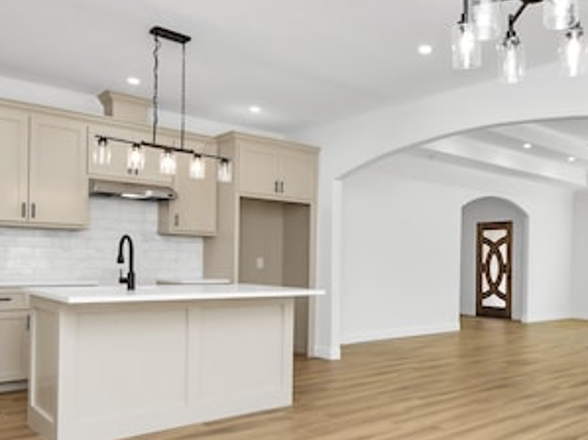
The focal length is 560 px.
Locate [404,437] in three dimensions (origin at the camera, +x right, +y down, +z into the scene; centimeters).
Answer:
(75, 147, 365)

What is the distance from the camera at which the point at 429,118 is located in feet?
18.5

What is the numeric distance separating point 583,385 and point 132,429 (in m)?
3.94

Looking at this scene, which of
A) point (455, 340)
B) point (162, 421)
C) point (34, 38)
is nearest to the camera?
point (162, 421)

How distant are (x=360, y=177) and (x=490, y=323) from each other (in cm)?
424

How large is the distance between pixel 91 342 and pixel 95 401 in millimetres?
373

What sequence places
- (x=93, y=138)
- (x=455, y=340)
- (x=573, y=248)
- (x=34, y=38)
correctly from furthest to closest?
(x=573, y=248), (x=455, y=340), (x=93, y=138), (x=34, y=38)

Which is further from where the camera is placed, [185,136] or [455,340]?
[455,340]

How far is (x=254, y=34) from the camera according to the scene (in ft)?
14.7

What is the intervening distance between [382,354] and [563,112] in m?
3.90

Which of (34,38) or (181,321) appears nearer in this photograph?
(181,321)

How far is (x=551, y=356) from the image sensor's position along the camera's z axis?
21.5 feet

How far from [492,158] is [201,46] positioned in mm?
5271

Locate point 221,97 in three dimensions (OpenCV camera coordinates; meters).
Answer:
(-0.70, -1.26, 6.23)

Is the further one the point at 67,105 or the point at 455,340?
the point at 455,340

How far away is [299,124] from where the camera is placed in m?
7.23

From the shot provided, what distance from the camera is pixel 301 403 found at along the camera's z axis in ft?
15.1

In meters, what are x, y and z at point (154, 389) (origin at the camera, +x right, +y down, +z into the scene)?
(-0.90, 1.15, 3.94)

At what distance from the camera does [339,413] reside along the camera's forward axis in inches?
169

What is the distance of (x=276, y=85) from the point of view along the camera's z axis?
18.7 feet

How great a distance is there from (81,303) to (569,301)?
10249mm

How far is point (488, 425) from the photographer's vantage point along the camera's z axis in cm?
383

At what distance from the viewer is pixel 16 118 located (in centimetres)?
555
